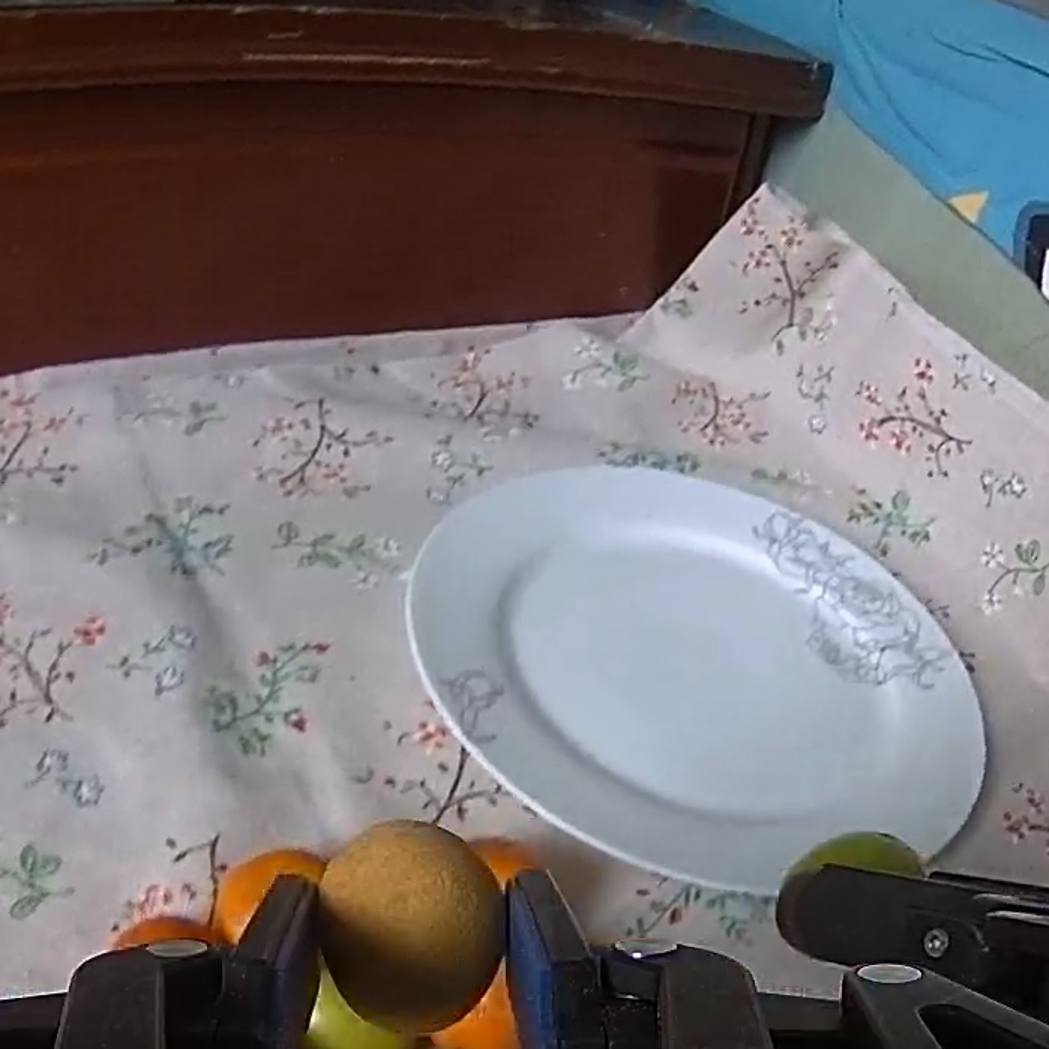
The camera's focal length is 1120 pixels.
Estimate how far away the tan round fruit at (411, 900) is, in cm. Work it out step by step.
Physical size ~ 2.8 cm
Endpoints: (411, 821), (411, 1034)
Size in the image = 1034 - 821 = 213 px
Distance from the camera = focal length * physical size / size in the image = 1120 * 2.8 / 213 = 14.7 cm
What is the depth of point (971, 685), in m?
0.374
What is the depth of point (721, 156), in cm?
50.1
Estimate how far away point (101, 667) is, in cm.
34.0
